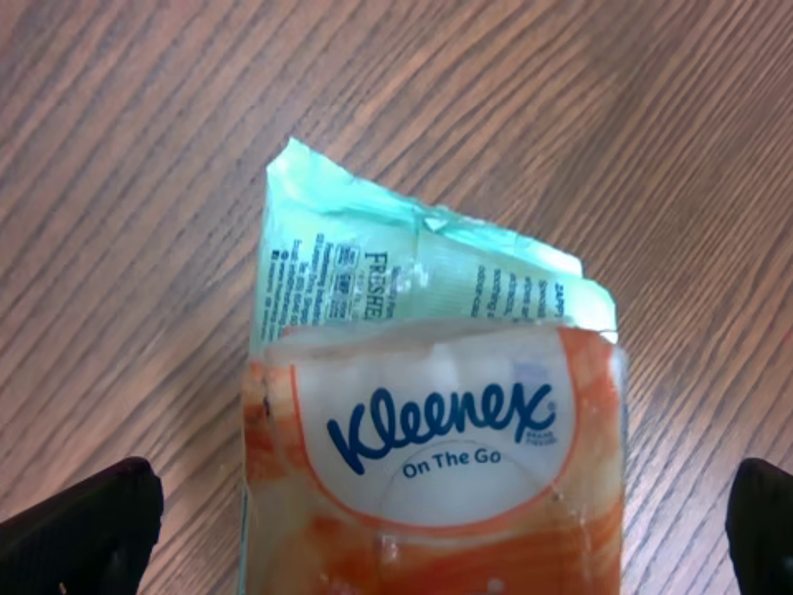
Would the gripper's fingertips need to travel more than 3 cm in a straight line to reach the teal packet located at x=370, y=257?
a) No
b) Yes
b)

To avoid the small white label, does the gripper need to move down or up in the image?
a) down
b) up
a)

